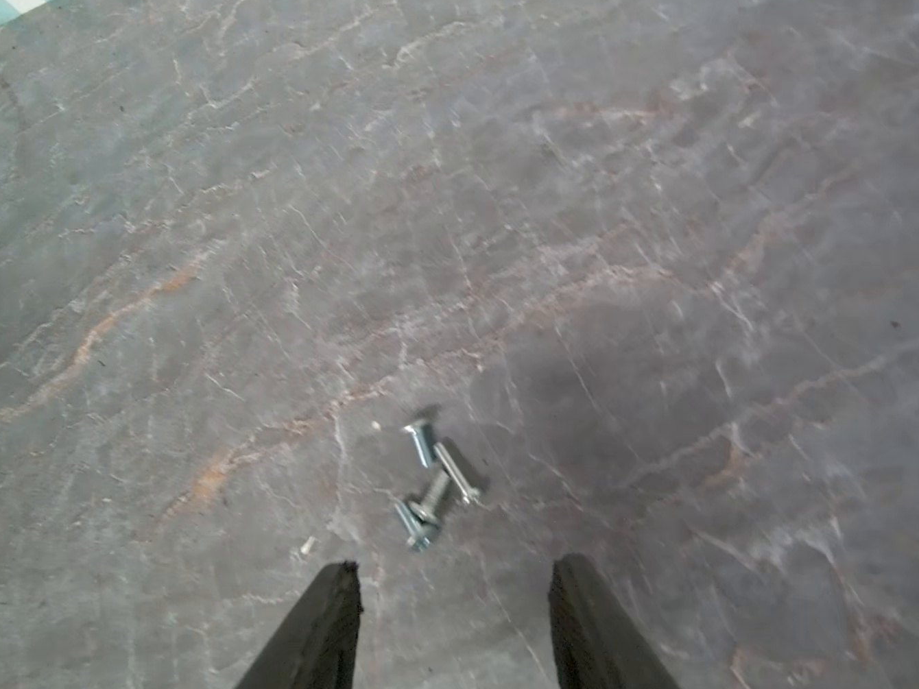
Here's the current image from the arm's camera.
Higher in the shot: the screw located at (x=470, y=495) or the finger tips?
The screw located at (x=470, y=495).
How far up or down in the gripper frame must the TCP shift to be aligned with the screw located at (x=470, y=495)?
Down: 2.7 centimetres.
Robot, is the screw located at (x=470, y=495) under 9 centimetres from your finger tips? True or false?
True.
